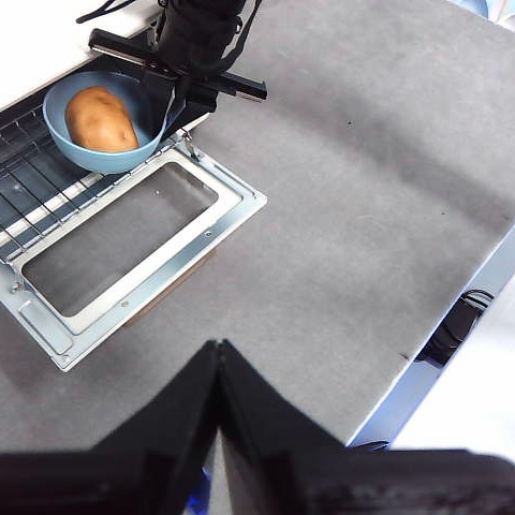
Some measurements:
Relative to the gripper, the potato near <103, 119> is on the left.
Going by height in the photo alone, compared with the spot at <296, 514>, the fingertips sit higher.
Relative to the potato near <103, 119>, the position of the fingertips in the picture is lower.
